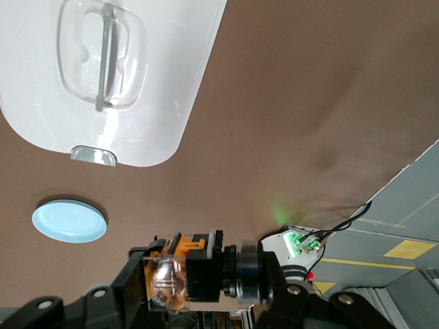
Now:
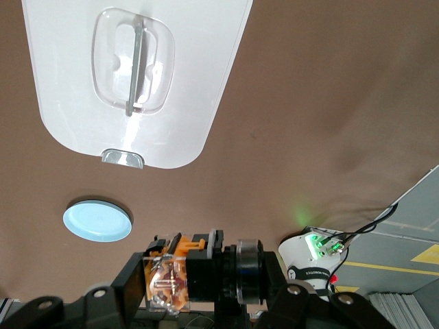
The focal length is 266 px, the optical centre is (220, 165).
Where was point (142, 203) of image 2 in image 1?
[117, 203]
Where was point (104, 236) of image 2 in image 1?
[77, 236]
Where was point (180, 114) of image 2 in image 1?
[153, 110]
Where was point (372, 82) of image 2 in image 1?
[347, 83]
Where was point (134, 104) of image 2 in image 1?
[105, 99]
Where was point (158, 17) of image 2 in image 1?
[129, 7]
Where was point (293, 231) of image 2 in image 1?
[272, 229]
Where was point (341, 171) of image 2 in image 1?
[318, 170]
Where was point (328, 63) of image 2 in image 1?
[305, 62]
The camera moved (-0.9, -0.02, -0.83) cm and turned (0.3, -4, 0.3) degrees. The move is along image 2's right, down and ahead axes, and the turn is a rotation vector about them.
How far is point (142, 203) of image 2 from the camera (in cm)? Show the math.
Same point in image 1: (117, 203)
Lens distortion: small
With the camera's turn undone = (117, 203) rotated by (-0.3, 4, -0.3) degrees = (138, 204)
Disparity in x = 138 − 142 = -4 px, too small to triangulate
Depth ≈ 74.3 cm
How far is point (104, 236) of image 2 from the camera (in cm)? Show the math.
Same point in image 1: (77, 236)
Lens distortion: small
With the camera's turn undone = (77, 236) rotated by (-0.3, 4, -0.3) degrees = (100, 236)
Disparity in x = 100 − 104 = -4 px, too small to triangulate
Depth ≈ 82.9 cm
